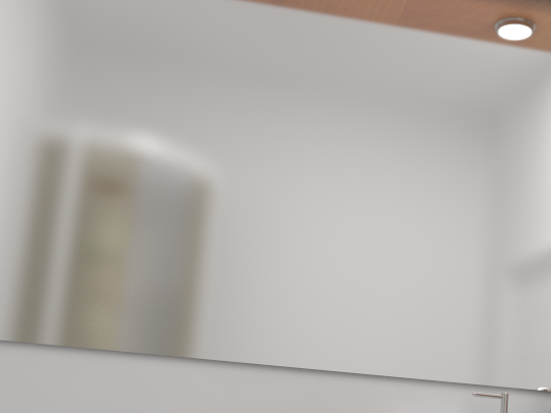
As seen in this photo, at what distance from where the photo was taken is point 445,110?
77.4 inches

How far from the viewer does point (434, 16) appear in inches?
79.2

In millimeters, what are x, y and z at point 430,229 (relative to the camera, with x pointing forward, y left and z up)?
(1903, -328, -49)

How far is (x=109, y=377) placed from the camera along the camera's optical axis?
178 cm

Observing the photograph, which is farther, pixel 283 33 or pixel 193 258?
pixel 283 33

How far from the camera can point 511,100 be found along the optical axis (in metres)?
1.99

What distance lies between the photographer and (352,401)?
1.82m

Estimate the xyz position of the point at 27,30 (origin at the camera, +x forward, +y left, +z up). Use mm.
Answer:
(1907, 493, 350)

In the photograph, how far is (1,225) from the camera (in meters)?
1.82

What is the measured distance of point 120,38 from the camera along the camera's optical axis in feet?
6.31

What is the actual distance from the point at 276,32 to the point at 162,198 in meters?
0.43

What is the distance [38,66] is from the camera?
1.89 m

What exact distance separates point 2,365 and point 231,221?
516 millimetres

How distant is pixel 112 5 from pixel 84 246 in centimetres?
50

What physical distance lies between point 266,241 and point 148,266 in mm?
241

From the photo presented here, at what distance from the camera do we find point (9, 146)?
1.85 metres

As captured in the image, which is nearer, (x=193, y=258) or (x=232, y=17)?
(x=193, y=258)

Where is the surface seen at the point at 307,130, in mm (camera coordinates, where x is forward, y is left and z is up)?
(1923, -69, 160)

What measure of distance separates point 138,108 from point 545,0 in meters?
0.94

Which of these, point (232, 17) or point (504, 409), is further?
point (232, 17)

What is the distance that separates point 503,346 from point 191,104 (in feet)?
2.70
